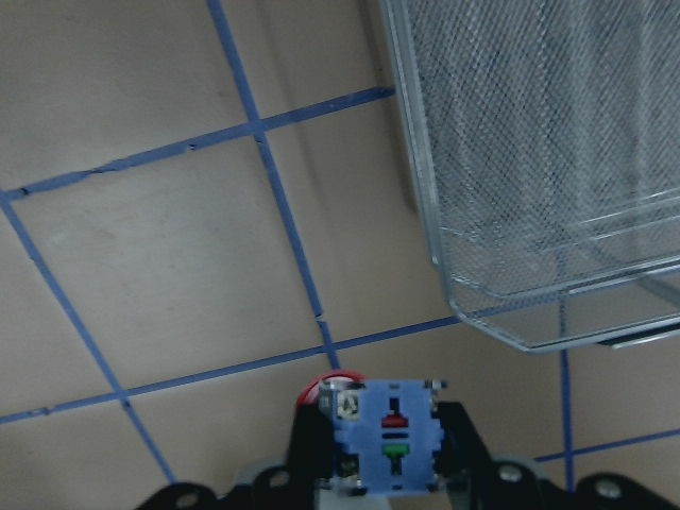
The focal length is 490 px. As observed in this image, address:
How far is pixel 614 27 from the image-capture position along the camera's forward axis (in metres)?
0.358

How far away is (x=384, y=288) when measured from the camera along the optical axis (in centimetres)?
48.9

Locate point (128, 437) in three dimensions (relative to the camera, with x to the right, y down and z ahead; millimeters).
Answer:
(-252, 214, 580)

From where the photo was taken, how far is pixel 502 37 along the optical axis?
0.363 m

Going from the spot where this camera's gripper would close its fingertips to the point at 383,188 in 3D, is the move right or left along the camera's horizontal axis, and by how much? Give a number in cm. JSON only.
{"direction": "right", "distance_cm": 2.4}

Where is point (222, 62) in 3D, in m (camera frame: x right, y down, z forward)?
(-0.093, -0.151, 0.386)

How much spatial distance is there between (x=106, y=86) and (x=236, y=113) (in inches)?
4.06

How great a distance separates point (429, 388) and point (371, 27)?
313mm

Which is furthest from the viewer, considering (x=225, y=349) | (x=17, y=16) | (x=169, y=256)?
(x=225, y=349)

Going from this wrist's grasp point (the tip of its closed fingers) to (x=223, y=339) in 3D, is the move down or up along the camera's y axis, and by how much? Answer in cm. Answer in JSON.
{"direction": "down", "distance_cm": 3.0}

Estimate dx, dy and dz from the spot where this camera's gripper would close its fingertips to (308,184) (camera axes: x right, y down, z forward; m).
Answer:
(-0.041, -0.120, 0.275)

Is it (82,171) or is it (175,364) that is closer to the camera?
(82,171)

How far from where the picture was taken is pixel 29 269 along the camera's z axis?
0.470 m

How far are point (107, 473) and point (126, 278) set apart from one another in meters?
0.292

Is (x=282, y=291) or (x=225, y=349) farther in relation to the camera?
(x=225, y=349)

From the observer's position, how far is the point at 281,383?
54.5 centimetres

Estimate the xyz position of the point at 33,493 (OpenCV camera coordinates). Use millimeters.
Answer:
(-395, 305, 626)

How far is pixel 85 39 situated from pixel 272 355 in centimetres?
33.3

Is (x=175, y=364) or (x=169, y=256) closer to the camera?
(x=169, y=256)

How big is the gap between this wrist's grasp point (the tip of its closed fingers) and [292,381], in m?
0.399

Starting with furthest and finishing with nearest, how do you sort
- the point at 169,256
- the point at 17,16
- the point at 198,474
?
the point at 198,474
the point at 169,256
the point at 17,16

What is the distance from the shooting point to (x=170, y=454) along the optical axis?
596 millimetres

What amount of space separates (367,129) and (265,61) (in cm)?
9.7

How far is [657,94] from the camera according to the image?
1.252 ft

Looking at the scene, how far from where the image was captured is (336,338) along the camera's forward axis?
51.7 cm

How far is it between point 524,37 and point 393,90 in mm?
103

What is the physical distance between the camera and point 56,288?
482mm
